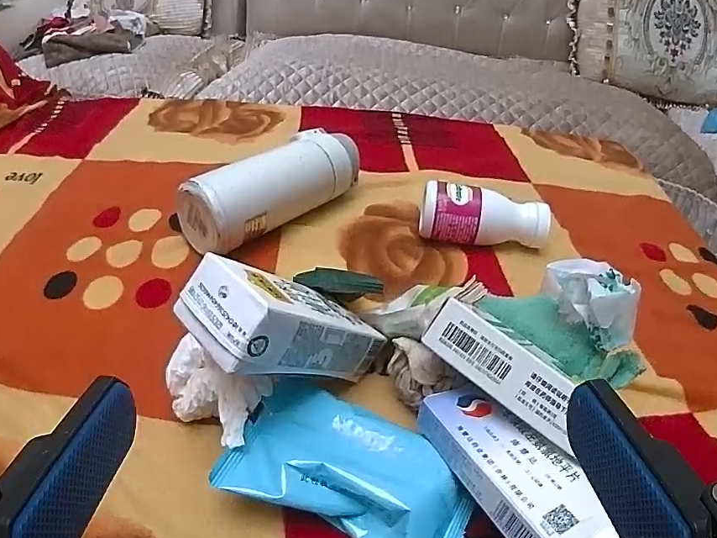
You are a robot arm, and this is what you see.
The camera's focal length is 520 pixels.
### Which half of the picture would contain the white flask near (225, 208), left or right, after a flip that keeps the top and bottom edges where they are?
right

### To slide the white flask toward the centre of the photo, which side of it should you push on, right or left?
left

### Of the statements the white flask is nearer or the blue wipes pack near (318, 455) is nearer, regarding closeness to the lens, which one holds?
the blue wipes pack is nearer

